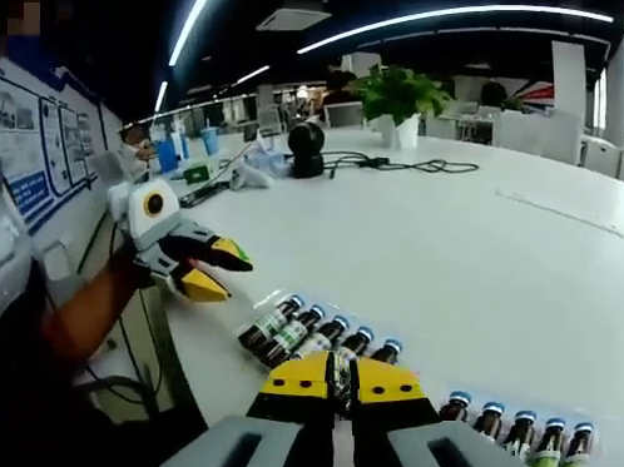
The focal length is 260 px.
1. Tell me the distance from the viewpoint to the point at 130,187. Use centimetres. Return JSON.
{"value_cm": 26.8}
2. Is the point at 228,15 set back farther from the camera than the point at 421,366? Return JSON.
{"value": true}
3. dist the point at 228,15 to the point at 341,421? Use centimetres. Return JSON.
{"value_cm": 483.8}
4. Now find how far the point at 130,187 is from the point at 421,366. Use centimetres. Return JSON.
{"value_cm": 35.9}
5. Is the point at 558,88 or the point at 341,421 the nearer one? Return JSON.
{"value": "point at 341,421"}
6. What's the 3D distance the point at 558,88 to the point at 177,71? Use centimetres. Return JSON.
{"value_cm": 801.5}
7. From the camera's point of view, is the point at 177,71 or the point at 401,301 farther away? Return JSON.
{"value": "point at 177,71"}
